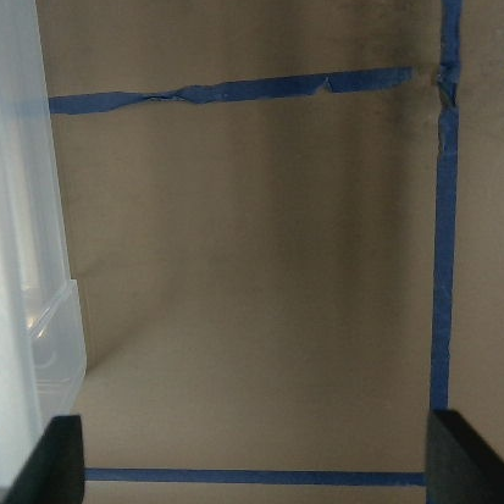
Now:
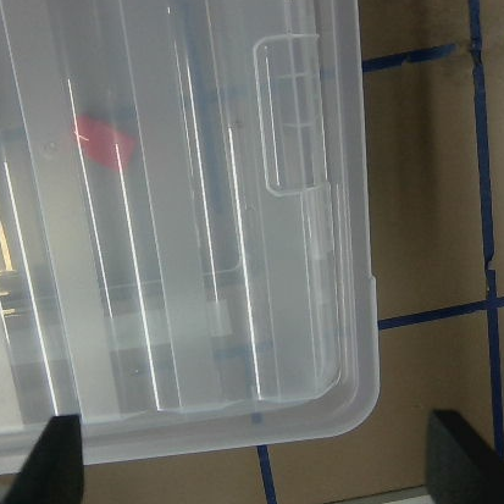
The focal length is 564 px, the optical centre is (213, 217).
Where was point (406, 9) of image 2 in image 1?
[330, 0]
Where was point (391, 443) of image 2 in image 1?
out of view
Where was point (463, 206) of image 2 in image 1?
[401, 331]
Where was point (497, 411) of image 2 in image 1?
out of view
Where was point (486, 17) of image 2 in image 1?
[472, 27]
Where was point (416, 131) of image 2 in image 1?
[332, 204]
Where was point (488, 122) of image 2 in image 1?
[458, 206]
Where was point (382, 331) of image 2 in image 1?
[260, 487]
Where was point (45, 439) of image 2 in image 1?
on the gripper
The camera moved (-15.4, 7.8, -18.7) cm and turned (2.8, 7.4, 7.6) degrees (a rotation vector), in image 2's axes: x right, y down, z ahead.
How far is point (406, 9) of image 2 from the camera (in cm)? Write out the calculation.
Same point in image 1: (330, 0)
Lens distortion: small
With the camera's turn undone = (330, 0) rotated by (-2.8, -7.4, -7.6) degrees = (228, 26)
Disparity in x = 228 - 406 = -178 px
Pixels from centre = 228 - 213 = 15 px
Depth = (focal length · move right - pixels from centre · move ahead) / disparity = (564 · (-15.4) - 15 · (-18.7)) / (-178) = (-8685.6 - (-280.5)) / (-178) = -8405.1 / (-178) = 47.2 cm
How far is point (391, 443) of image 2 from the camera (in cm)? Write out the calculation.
Same point in image 1: out of view, so can't triangulate
Depth by eye ≈ 57.0 cm
